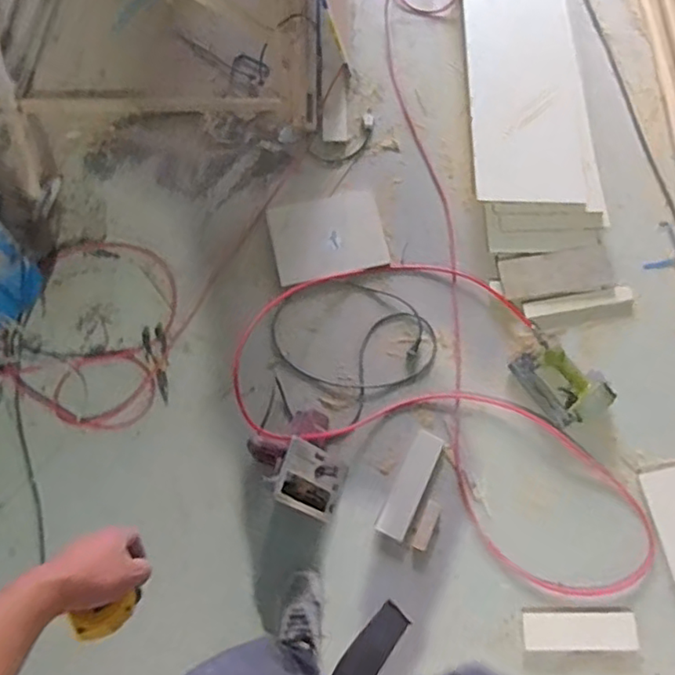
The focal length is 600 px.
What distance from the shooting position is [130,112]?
179.6 cm

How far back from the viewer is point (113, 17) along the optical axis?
76.14 inches

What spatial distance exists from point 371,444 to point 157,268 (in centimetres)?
74.8

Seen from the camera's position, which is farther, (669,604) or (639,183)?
(639,183)

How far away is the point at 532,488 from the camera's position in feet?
4.814

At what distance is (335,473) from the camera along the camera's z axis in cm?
146.4

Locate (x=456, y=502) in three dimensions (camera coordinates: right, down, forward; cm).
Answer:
(28.4, 38.9, 144.3)

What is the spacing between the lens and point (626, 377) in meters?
1.553

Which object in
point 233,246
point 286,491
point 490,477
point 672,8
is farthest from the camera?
point 672,8

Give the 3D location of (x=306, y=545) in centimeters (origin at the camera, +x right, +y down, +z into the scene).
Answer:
(-6.9, 47.2, 141.2)

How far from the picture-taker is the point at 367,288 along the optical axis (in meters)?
1.630

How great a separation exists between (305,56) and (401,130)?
0.386m

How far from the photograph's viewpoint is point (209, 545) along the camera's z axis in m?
1.442

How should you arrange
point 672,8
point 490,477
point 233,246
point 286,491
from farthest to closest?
point 672,8 → point 233,246 → point 490,477 → point 286,491

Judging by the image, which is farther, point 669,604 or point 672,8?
point 672,8

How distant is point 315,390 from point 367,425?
0.158 meters

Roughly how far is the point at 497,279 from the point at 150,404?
960mm

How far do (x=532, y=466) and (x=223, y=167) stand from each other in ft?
3.859

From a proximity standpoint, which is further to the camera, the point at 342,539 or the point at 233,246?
the point at 233,246

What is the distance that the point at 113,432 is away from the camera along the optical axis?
154.7 cm

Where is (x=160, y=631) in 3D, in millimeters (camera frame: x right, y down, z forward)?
(-380, 633, 1363)

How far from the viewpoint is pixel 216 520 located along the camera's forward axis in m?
1.461

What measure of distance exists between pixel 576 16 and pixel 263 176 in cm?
125.3
